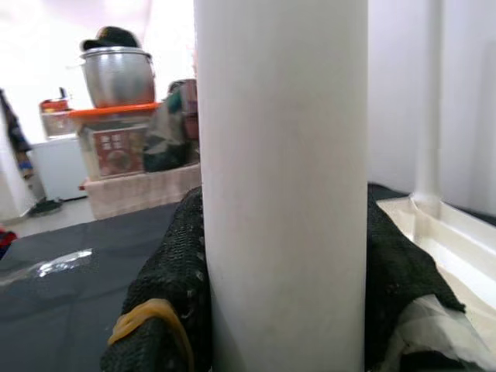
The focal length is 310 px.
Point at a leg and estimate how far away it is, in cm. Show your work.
Position in the image: (284, 154)
Edges: (202, 185), (366, 185)
Size in pixels = 366 - 202 = 164 px
Actual size ≈ 3.1 cm
Depth = focal length · actual size / size in pixels = 310 · 3.1 / 164 = 5.9 cm
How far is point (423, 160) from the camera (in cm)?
51.9
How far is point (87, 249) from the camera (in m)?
0.558
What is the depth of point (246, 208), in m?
0.056
